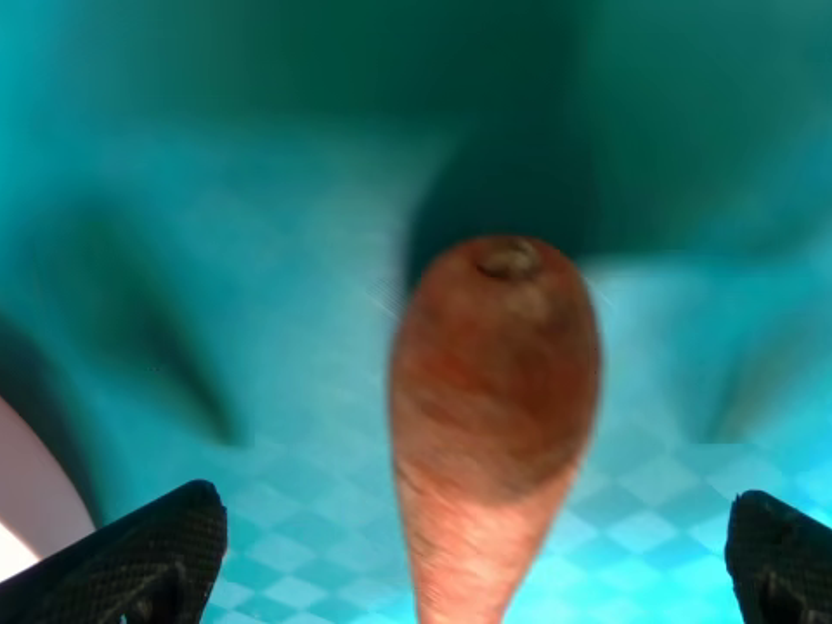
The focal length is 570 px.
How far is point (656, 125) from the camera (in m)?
0.071
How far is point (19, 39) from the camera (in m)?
0.066
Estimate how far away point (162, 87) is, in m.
0.069
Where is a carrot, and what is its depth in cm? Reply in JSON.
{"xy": [494, 378], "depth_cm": 6.3}
